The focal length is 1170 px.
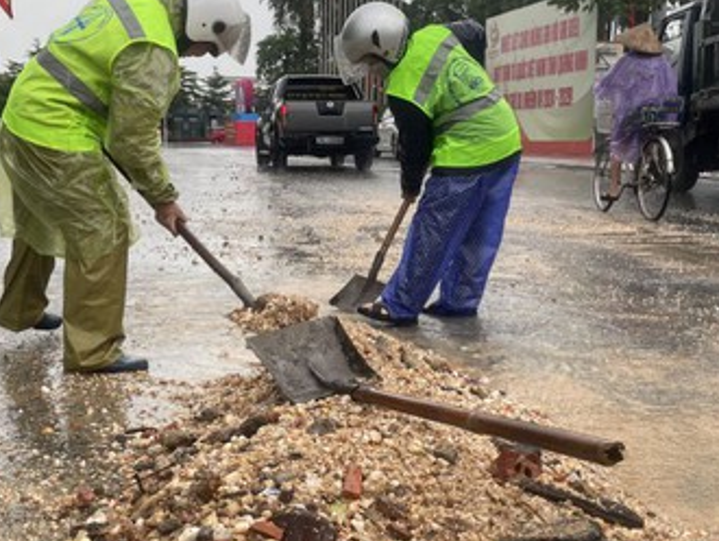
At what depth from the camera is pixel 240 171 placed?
71.1 feet

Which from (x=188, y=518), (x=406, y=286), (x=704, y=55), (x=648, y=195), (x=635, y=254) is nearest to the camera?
(x=188, y=518)

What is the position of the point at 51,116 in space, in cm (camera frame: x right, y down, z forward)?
(-118, -59, 447)

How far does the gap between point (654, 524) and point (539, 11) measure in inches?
1216

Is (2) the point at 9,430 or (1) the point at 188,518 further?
(2) the point at 9,430

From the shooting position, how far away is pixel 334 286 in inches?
273

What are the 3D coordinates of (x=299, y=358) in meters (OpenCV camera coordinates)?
(-0.18, 0.27, 3.58)

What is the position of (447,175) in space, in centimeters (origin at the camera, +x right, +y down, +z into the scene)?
(45, -48, 592)

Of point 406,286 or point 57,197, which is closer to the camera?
point 57,197

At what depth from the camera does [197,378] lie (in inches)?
175

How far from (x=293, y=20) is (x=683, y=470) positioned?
194 ft

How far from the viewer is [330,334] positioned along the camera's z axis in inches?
145

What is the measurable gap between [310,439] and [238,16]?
2288mm

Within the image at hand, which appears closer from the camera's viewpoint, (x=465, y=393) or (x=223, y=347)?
(x=465, y=393)

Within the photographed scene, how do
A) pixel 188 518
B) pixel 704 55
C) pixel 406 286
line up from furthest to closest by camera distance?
1. pixel 704 55
2. pixel 406 286
3. pixel 188 518

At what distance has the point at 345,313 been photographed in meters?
6.01

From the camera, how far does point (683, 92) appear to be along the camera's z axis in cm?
1425

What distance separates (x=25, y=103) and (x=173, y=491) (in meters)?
2.30

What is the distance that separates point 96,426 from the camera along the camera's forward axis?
3743 mm

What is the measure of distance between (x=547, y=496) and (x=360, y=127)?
1888cm

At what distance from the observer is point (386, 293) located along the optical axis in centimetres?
591

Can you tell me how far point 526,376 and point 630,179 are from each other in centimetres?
772

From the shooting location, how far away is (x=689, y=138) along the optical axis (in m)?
14.3
